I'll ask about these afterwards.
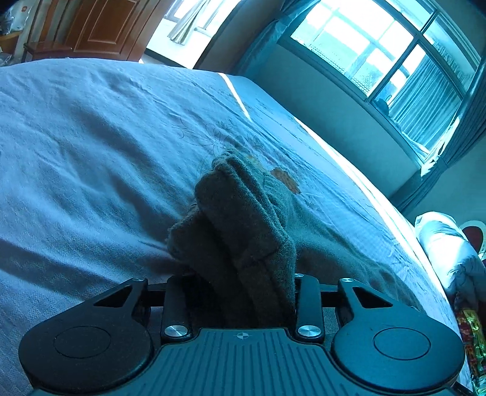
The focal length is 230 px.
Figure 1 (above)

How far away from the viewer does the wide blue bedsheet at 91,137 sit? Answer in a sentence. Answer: From the viewpoint of this photo, the wide blue bedsheet at 91,137 is 6.4 inches away.
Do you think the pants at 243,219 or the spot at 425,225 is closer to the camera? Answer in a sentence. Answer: Measured from the camera, the closer of the pants at 243,219 and the spot at 425,225 is the pants at 243,219.
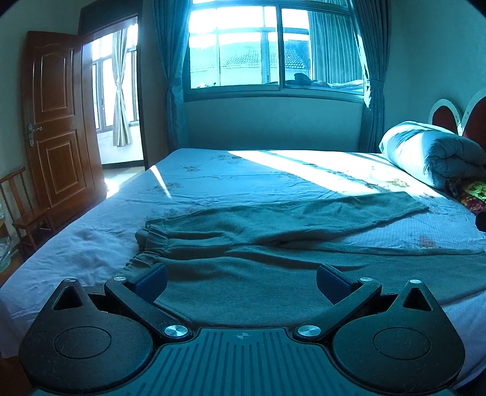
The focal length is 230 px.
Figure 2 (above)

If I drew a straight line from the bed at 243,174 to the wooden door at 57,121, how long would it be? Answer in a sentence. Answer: distance from the bed at 243,174 to the wooden door at 57,121 is roughly 74.5 inches
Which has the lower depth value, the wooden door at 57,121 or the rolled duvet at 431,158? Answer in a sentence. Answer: For the wooden door at 57,121 versus the rolled duvet at 431,158, closer to the camera is the rolled duvet.
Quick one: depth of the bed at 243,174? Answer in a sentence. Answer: The bed at 243,174 lies at roughly 38.3 inches from the camera.
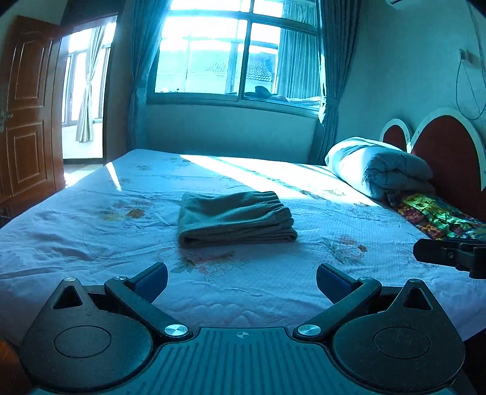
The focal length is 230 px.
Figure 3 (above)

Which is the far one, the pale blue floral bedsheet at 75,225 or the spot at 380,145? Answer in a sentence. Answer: Between the pale blue floral bedsheet at 75,225 and the spot at 380,145, the more distant from the lens is the spot at 380,145.
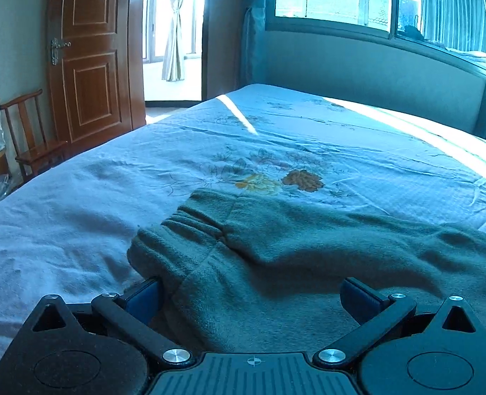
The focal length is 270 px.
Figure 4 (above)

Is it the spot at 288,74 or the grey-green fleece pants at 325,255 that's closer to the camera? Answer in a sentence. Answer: Looking at the spot at 288,74 and the grey-green fleece pants at 325,255, what sits nearer the lens is the grey-green fleece pants at 325,255.
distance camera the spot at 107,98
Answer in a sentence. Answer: The spot at 107,98 has a depth from the camera of 71.7 inches.
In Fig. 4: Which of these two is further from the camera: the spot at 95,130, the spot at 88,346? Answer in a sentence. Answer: Of the spot at 95,130 and the spot at 88,346, the one farther from the camera is the spot at 95,130.
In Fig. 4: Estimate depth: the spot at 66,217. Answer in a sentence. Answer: Looking through the camera, the spot at 66,217 is about 10.6 inches away.
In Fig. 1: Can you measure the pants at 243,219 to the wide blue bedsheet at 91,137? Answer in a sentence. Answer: The pants at 243,219 and the wide blue bedsheet at 91,137 sit about 6.6 inches from each other.
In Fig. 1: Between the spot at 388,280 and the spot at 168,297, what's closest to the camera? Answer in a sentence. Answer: Of the spot at 388,280 and the spot at 168,297, the shallower in depth is the spot at 168,297.
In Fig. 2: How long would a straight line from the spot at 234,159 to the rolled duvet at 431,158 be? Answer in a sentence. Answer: The actual distance between the spot at 234,159 and the rolled duvet at 431,158 is close to 40.3 inches.
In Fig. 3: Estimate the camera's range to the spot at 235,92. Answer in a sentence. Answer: Looking through the camera, the spot at 235,92 is about 75.3 inches away.
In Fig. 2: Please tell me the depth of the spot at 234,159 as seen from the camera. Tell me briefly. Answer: The depth of the spot at 234,159 is 48.3 inches.
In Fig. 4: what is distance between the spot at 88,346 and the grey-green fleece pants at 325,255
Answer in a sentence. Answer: Measured point to point, the spot at 88,346 and the grey-green fleece pants at 325,255 are 7.0 inches apart.
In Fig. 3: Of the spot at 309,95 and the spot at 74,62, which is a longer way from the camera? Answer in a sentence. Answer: Depth comparison of the spot at 309,95 and the spot at 74,62: the farther is the spot at 74,62.
